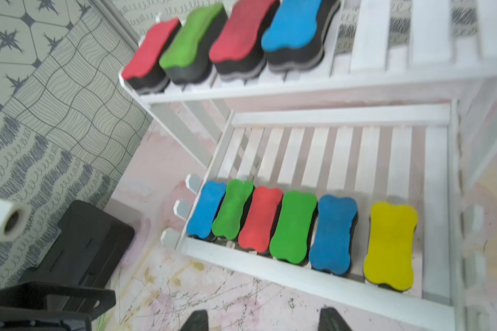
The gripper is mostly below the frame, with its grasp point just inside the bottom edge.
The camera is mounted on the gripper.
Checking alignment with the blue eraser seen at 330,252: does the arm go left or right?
right
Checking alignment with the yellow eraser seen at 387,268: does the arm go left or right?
right
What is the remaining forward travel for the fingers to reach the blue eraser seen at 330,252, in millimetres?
~113 millimetres
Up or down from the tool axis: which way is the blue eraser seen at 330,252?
down
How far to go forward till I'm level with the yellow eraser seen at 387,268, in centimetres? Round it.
~9 centimetres
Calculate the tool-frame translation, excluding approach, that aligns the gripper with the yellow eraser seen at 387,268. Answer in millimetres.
right: 106 millimetres / down: 62 millimetres
